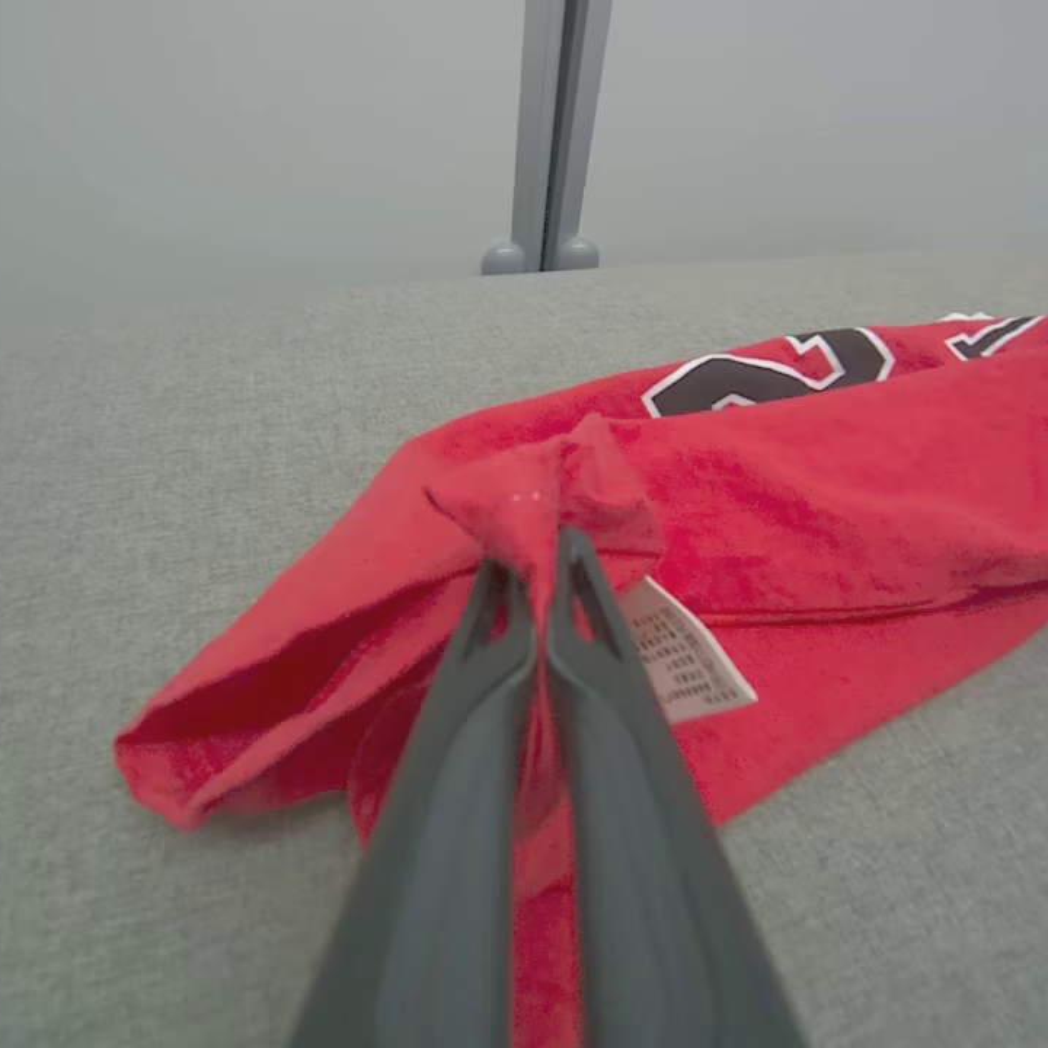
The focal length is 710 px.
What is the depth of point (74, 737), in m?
0.157
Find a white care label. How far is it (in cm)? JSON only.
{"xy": [712, 696], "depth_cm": 13.0}
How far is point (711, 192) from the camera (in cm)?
64.7
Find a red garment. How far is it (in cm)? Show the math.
Position in the image: (977, 460)
Edge pixels: (684, 364), (780, 785)
Apparent span = √((780 − 684)² + (785 − 364)²) = 432 px
True span ≈ 12.2 cm
Depth = focal length × true span / apparent span = 710 × 12.2 / 432 = 20.1 cm
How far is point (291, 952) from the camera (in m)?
0.133
